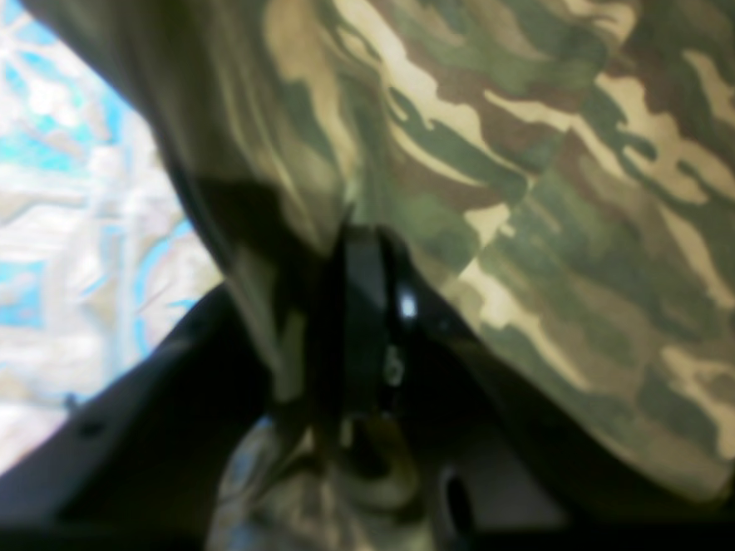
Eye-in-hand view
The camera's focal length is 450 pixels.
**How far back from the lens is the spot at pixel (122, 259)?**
16.0 cm

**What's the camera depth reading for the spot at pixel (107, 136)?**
15.6 cm

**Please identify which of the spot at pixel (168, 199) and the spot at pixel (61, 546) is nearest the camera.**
the spot at pixel (61, 546)

